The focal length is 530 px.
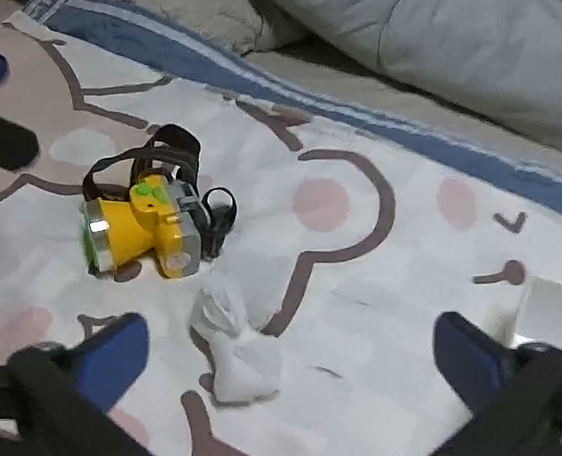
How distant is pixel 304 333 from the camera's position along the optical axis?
1.052 ft

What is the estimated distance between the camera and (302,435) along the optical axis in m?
0.269

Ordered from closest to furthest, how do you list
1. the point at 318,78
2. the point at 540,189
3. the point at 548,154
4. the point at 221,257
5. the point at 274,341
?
1. the point at 274,341
2. the point at 221,257
3. the point at 540,189
4. the point at 548,154
5. the point at 318,78

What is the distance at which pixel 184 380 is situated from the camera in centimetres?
29.0

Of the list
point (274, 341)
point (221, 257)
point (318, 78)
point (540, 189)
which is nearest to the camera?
point (274, 341)

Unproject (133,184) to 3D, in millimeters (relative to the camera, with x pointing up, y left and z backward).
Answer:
(30, 106, -373)

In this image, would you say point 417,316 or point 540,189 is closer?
point 417,316

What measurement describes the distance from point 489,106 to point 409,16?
0.129 metres

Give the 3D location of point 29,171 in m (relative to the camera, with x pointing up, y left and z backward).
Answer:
(0.044, 0.212, -0.415)

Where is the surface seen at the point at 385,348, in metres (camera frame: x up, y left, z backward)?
(-0.073, -0.063, -0.313)

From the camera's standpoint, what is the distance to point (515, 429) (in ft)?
0.213

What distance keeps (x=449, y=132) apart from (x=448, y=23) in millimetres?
122

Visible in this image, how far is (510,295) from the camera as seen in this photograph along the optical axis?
33.7 centimetres

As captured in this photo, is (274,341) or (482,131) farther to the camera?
(482,131)

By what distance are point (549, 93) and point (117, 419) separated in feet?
1.597

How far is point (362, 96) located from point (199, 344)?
0.356 m

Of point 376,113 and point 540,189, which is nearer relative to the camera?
point 540,189

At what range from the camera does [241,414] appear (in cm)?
27.6

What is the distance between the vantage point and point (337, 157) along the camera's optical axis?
0.412 meters

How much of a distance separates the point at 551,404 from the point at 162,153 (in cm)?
33.6

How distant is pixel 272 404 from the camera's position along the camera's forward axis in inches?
11.09

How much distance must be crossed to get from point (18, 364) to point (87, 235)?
0.926 ft

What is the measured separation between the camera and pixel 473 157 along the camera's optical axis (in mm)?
448
